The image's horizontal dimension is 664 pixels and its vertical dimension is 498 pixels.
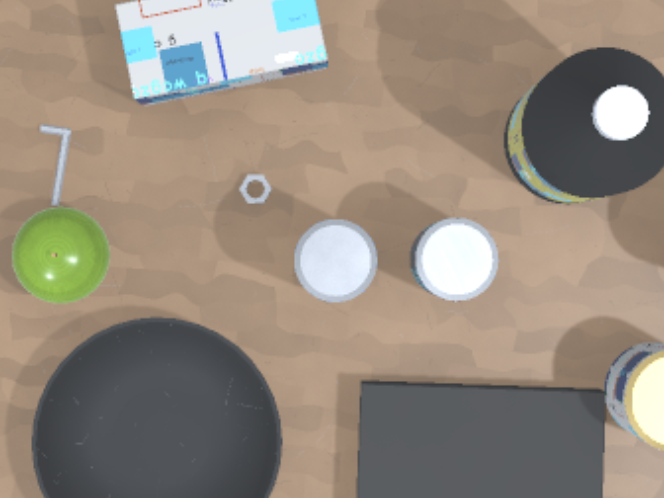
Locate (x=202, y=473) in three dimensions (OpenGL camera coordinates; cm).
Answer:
(-8.9, -15.5, -156.6)

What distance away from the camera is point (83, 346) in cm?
152.6

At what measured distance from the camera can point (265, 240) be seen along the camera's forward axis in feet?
5.153

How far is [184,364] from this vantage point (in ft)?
5.123

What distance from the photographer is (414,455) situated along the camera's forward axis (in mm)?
1528

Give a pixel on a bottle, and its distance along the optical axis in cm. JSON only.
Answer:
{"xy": [591, 127], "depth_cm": 128.4}

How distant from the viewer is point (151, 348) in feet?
5.102

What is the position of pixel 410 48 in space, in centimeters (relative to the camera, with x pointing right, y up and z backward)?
(5.4, 14.0, -157.1)

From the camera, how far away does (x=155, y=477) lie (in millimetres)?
1566

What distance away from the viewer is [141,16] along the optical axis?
1499mm

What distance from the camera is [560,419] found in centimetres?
152.8

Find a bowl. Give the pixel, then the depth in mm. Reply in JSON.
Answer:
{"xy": [157, 443], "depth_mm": 1566}
